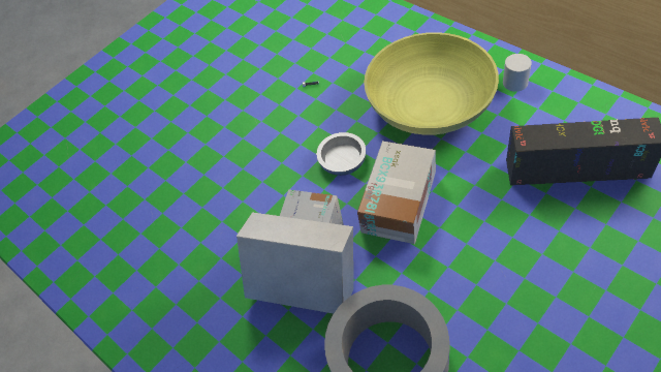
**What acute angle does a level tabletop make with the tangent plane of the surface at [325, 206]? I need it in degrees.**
0 deg.

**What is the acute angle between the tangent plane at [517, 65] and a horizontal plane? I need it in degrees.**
1 deg.

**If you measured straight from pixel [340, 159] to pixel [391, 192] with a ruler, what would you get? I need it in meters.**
0.101 metres.

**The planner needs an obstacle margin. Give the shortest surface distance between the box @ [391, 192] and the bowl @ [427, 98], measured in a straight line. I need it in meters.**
0.023 metres.

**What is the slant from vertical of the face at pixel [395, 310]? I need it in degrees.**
0 deg.

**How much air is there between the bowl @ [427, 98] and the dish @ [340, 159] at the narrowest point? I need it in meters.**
0.033 metres.

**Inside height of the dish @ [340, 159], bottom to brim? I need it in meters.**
0.012 metres.

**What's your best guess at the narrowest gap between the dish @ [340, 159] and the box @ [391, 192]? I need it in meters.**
0.021 metres.

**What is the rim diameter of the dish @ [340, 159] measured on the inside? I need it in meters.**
0.046 metres.

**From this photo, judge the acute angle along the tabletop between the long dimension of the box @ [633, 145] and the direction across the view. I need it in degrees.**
2 deg.

